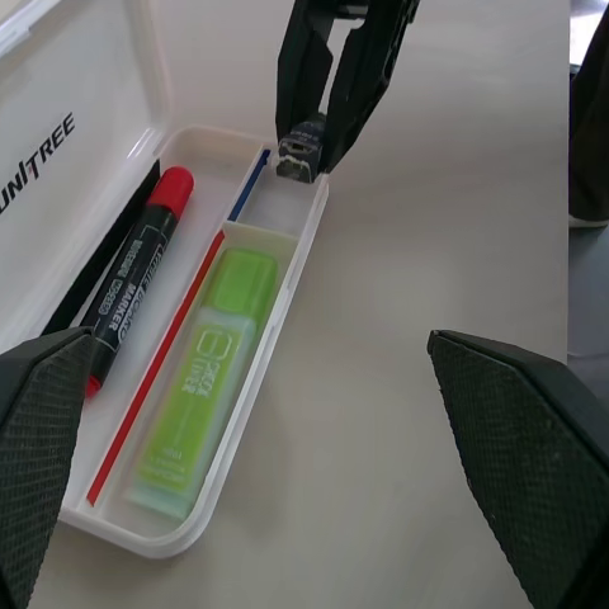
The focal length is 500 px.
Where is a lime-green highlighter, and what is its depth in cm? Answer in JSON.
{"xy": [183, 438], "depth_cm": 19.3}
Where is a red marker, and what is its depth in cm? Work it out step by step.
Position in the image: (121, 294)
Edges: (111, 269), (147, 288)
Size in the image = √((147 − 111)² + (288 − 269)²) = 41 px
Physical size ≈ 1.8 cm
Depth = focal length × physical size ÷ size in the image = 500 × 1.8 ÷ 41 = 22.0 cm
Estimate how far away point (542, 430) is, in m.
0.068
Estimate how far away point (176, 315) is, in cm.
22.8
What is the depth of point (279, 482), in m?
0.188
